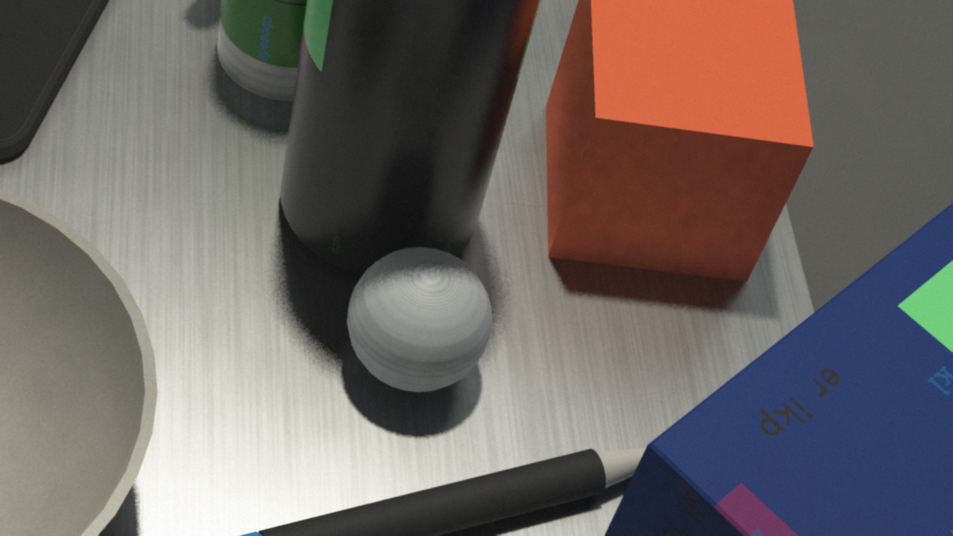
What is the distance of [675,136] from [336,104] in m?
0.10

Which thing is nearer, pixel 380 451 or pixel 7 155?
pixel 380 451

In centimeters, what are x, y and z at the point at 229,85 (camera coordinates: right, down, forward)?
(-7.8, -5.7, 55.4)

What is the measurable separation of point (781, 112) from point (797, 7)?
14.1 centimetres

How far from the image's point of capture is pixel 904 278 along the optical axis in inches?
18.25

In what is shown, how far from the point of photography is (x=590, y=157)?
499 millimetres

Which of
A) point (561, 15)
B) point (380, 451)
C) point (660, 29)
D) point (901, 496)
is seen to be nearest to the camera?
point (901, 496)

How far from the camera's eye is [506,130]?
1.850ft

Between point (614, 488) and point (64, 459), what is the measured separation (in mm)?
149

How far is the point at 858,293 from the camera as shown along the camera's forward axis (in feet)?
1.50

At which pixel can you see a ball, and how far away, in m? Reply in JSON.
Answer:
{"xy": [419, 319], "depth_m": 0.467}

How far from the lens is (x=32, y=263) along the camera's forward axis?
45.9cm

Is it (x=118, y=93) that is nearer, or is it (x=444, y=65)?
(x=444, y=65)

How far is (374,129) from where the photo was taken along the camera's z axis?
1.519ft

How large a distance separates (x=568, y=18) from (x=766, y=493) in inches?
9.27

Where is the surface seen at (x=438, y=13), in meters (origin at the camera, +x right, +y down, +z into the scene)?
(-0.009, -0.062, 0.428)

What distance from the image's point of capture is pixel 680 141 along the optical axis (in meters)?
0.49

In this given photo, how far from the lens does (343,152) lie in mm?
475
